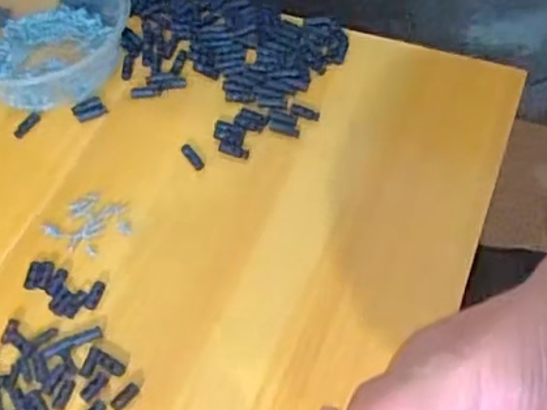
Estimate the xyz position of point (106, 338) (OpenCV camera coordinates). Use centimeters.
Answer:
(-10.3, 8.2, 46.8)

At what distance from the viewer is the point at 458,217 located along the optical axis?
542 mm

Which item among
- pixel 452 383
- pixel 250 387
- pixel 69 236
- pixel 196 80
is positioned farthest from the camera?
pixel 196 80

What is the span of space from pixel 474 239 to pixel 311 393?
0.170m

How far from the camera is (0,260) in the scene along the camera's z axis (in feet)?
1.663

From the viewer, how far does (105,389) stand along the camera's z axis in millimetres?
450

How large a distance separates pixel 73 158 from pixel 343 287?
0.216 meters

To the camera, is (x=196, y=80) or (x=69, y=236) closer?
(x=69, y=236)

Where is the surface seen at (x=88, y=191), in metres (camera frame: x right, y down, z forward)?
(-0.130, -0.010, 0.529)

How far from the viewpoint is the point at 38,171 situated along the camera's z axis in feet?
1.801

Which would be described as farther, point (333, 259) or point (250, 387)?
point (333, 259)

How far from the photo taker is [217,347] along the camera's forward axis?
475 mm

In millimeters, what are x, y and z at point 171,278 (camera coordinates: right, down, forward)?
(-67, 49, 500)

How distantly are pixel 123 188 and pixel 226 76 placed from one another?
124 millimetres

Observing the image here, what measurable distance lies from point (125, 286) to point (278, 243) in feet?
0.349

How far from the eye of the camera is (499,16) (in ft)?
3.321

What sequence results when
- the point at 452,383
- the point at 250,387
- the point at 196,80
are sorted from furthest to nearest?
the point at 196,80, the point at 250,387, the point at 452,383

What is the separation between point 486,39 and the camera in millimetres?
1052

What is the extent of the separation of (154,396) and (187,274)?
8.6cm

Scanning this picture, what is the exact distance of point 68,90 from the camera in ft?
1.883

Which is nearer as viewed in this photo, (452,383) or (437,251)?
(452,383)

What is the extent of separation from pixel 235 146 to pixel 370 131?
0.104m

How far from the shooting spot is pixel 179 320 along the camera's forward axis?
48.3 centimetres
